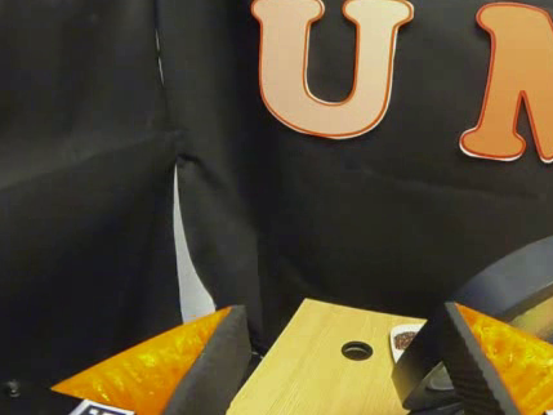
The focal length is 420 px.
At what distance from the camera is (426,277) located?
80.5 cm

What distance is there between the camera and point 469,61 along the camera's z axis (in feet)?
1.947

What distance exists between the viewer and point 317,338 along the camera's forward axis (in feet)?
2.443

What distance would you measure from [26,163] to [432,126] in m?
0.699

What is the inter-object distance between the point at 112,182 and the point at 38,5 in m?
0.398

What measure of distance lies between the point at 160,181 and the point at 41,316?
0.429 meters

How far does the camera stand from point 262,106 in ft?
2.798

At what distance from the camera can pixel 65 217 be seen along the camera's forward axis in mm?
666

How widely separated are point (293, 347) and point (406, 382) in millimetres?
437

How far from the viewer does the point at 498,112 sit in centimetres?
60.5

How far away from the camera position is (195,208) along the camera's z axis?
0.985m

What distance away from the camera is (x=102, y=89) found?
28.29 inches

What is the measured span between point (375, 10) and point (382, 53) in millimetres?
90

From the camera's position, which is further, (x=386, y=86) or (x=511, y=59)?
(x=386, y=86)

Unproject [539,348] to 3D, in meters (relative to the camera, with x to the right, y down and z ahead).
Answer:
(0.081, 0.056, 0.106)

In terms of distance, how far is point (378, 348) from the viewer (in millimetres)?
707

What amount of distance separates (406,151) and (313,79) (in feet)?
0.782

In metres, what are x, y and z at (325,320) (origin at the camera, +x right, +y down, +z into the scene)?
(0.091, 0.259, 0.797)

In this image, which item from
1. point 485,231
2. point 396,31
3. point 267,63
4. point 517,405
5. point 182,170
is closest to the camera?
point 517,405

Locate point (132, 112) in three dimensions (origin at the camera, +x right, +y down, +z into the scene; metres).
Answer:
(-0.306, -0.211, 0.800)

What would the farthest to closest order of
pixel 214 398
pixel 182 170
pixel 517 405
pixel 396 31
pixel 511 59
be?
pixel 182 170 → pixel 396 31 → pixel 511 59 → pixel 214 398 → pixel 517 405

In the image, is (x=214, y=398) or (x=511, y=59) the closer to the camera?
(x=214, y=398)

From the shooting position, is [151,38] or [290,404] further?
[151,38]
